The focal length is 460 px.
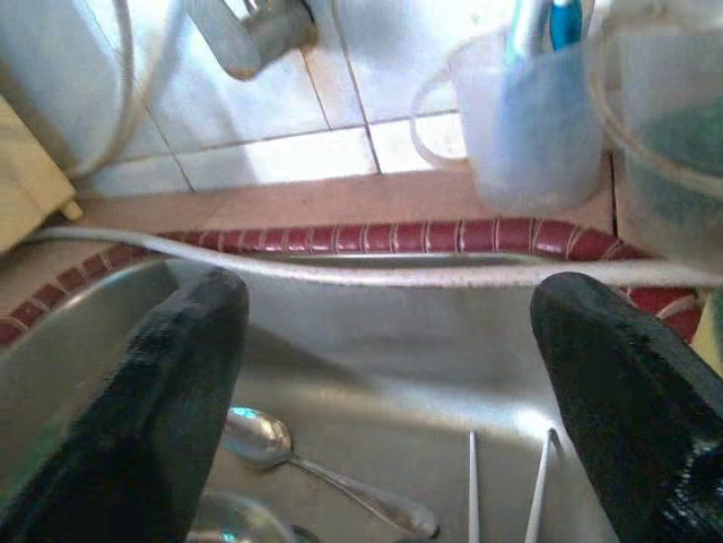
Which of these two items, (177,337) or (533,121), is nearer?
(177,337)

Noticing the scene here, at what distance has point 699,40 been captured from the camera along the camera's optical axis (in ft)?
0.433

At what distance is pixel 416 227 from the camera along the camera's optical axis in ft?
0.868

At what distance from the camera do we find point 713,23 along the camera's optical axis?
0.429 ft

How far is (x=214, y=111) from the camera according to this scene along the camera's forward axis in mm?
352

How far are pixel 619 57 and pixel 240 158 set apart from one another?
0.942ft

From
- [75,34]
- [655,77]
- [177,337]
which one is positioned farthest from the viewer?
[75,34]

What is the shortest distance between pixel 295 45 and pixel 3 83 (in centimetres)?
31.8

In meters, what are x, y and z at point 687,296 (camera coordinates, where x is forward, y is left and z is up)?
(0.164, -0.119, -0.011)

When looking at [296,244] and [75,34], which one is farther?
[75,34]

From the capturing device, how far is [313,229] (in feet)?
0.981

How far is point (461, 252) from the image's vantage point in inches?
9.49

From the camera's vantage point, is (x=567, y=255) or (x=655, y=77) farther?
(x=567, y=255)

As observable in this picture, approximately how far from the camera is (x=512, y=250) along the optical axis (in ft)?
0.746

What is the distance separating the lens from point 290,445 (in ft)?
1.173

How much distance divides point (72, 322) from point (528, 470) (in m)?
0.341

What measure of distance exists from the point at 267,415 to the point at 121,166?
27.1 centimetres

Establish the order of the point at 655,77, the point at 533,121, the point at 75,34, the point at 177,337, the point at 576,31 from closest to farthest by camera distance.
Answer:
the point at 177,337
the point at 655,77
the point at 576,31
the point at 533,121
the point at 75,34

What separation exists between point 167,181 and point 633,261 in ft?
1.260

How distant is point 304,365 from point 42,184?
0.288 meters

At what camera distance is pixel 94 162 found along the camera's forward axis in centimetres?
43.1

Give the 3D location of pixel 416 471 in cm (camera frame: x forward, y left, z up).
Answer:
(31.2, -3.8, -14.0)

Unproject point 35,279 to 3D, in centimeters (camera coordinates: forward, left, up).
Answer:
(36.2, 26.1, -1.0)
